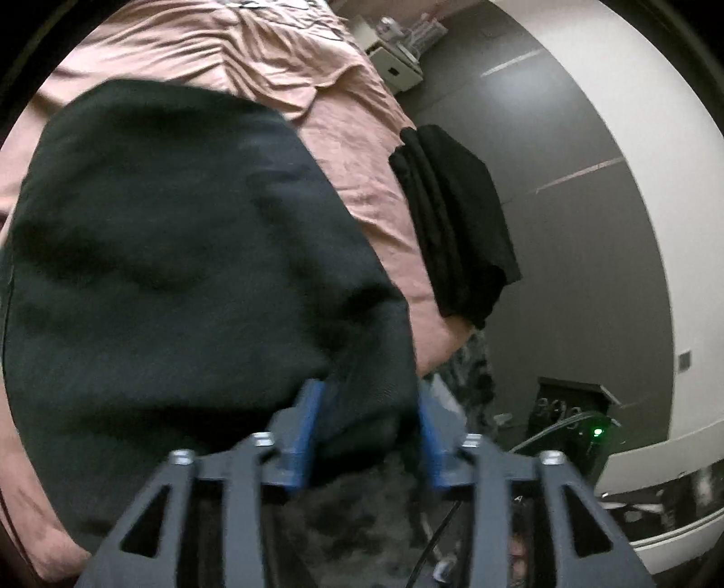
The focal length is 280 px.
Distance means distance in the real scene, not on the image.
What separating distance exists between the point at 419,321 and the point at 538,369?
115.4cm

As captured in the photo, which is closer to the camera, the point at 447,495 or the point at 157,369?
the point at 447,495

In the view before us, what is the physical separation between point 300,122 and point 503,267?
34.3 cm

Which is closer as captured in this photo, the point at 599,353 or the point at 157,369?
the point at 157,369

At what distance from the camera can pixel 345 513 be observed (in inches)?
24.83

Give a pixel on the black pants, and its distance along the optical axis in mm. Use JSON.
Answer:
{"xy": [181, 253], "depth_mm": 118}

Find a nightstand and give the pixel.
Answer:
(397, 59)

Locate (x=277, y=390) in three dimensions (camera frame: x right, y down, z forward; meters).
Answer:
(-0.040, 0.035, 0.121)

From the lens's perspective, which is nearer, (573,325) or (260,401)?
(260,401)

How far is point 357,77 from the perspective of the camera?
0.366m

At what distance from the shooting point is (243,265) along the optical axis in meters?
0.137

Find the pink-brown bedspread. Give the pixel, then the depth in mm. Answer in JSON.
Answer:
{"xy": [352, 149], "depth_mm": 336}

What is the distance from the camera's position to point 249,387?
0.115 m

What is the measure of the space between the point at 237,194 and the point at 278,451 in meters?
0.142

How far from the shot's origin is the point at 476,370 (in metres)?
1.302

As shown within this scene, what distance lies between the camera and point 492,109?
0.959 m

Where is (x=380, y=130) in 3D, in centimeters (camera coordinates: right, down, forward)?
(3.2, -32.6, 41.5)

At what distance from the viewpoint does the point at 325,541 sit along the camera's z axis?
559 millimetres

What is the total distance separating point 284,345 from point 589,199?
1.347 metres

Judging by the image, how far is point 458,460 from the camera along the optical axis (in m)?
0.070
